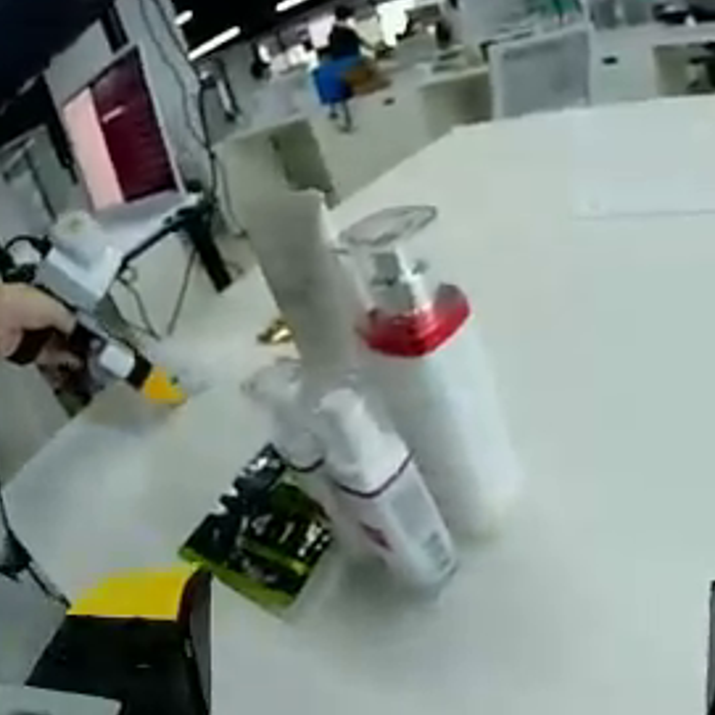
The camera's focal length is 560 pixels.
**Question:** Judging by the image, how wide do you think the smaller white bottle @ [383, 494] is? Answer in centimetres. Round it.
**Answer:** 3 cm

**Question:** Tell me the distance from the viewpoint to the smaller white bottle @ [383, 494]. Answer in centimetres. Round it.
**Answer:** 21 cm

